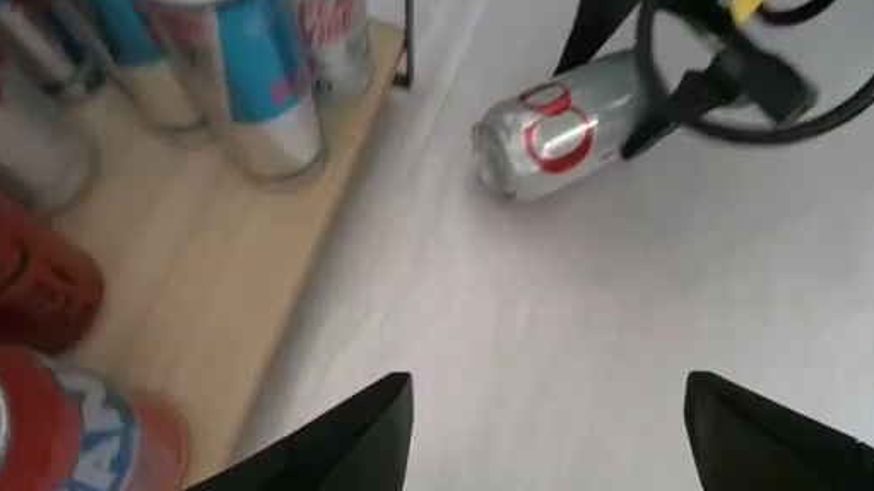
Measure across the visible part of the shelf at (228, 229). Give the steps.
True size ≈ 12.6 cm
Opposite edges: (100, 174), (311, 265)
Apparent size = √((311 − 100)² + (265 − 174)²) = 230 px
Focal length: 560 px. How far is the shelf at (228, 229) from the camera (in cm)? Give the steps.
Distance from the camera = focal length × true size / apparent size = 560 × 12.6 / 230 = 30.7 cm
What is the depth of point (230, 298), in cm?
28.9
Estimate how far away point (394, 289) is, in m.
0.352
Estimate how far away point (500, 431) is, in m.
0.335
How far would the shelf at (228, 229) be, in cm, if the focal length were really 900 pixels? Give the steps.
Distance from the camera = focal length × true size / apparent size = 900 × 12.6 / 230 = 49.3 cm
